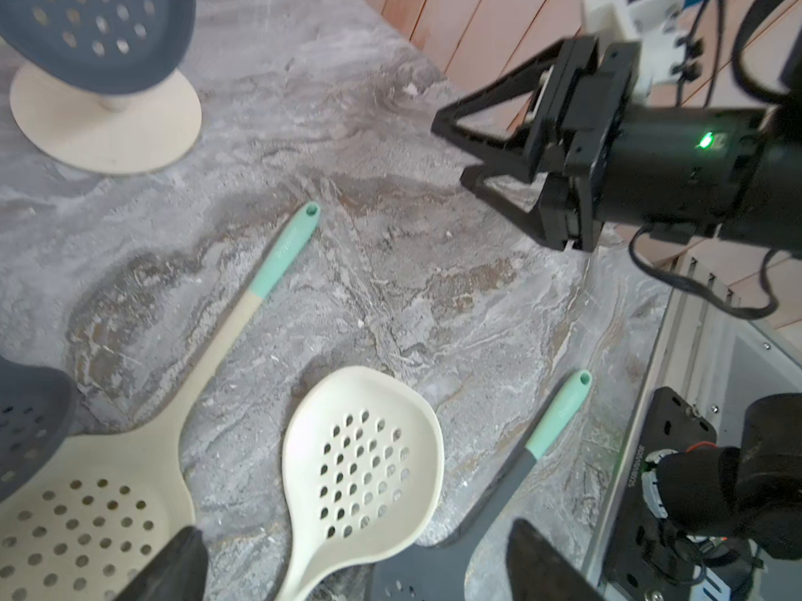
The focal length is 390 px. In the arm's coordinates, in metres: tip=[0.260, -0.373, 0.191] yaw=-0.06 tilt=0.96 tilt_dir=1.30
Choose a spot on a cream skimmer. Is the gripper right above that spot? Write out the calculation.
Cream skimmer: pixel (362, 463)
Spot straight below the gripper: (277, 532)
Gap right in the picture ~ 0.049 m
Gap up in the picture ~ 0.038 m
Picture right, in the arm's axes = (cos(yaw), sin(yaw)) = (cos(-0.06), sin(-0.06)) = (0.998, -0.060)
Picture up, in the arm's axes = (-sin(yaw), cos(yaw)) = (0.060, 0.998)
Move = gap right * picture right + gap up * picture up = 0.049 * (0.998, -0.060) + 0.038 * (0.060, 0.998) = (0.051, 0.035) m
Target = tip + move = (0.260, -0.373) + (0.051, 0.035) = (0.311, -0.338) m
Length of the move = sqrt(0.051**2 + 0.035**2) = 0.062 m
Lined up (within 0.02 m)? 0.062 >= 0.02, so no
